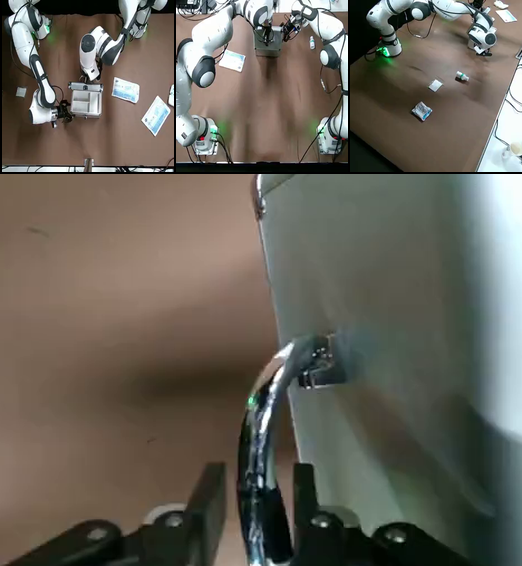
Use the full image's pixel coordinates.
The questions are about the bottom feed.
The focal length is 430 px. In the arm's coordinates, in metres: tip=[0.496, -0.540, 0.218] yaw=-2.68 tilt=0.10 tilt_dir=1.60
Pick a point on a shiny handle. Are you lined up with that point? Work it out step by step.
Shiny handle: at (255, 453)
Going straight down, the gripper lands at: (260, 487)
Offset right in the image ≈ -0.001 m
Offset up in the image ≈ 0.016 m
Image right, in the arm's axes = (cos(yaw), sin(yaw)) = (cos(-2.68), sin(-2.68)) = (-0.895, -0.445)
Image up, in the arm's axes = (-sin(yaw), cos(yaw)) = (0.445, -0.895)
Move = offset right × image right + offset up × image up = -0.001 × (-0.895, -0.445) + 0.016 × (0.445, -0.895) = (0.008, -0.014) m
Target = tip + move = (0.496, -0.540) + (0.008, -0.014) = (0.504, -0.554) m
Length of the move = √(0.008² + (-0.014)²) = 0.016 m
Lined up (within 0.02 m)? 0.016 < 0.02, so yes
